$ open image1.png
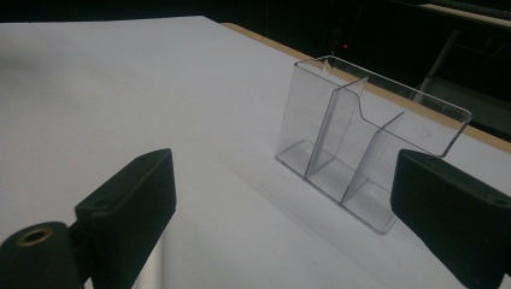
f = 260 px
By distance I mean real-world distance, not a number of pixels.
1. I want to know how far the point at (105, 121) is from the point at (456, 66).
They're about 1.903 meters apart.
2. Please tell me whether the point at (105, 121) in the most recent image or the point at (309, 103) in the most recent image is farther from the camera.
I'd go with the point at (105, 121) in the most recent image.
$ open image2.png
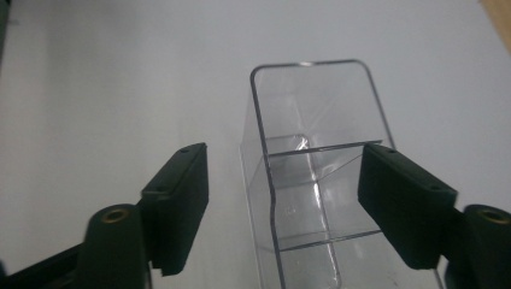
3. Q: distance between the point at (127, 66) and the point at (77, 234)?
It's about 0.140 meters.
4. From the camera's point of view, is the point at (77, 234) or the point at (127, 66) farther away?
The point at (127, 66) is the farther one.
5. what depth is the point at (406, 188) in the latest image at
About 0.077 meters.
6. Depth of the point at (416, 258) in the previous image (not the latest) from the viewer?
Its depth is about 0.207 meters.
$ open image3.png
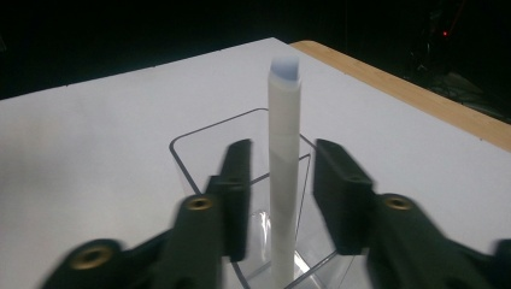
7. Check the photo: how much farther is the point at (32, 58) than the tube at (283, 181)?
0.366 meters farther.
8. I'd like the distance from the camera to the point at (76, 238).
Roughly 0.205 meters from the viewpoint.
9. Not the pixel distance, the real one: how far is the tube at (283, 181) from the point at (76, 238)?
~0.190 meters
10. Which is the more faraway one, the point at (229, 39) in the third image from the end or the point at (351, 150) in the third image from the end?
Probably the point at (229, 39) in the third image from the end.
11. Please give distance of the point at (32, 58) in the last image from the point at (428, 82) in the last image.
Close to 2.177 meters.
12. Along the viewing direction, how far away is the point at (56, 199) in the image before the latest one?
About 0.187 meters.
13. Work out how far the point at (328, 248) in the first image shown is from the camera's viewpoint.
That's 0.201 meters.
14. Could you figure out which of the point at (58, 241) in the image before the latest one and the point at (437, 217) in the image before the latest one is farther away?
That's the point at (58, 241) in the image before the latest one.
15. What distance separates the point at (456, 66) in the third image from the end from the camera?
The depth is 1.543 meters.
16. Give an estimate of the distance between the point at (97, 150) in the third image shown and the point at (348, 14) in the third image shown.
Roughly 1.488 meters.
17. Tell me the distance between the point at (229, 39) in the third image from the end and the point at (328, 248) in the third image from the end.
Straight line: 0.541 meters.
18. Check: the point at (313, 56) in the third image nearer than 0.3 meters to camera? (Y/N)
N
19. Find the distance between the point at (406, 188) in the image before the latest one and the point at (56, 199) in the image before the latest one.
Just about 0.220 meters.
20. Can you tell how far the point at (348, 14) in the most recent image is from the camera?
Around 1.407 meters.
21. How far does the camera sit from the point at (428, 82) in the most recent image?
1.866 meters or so.
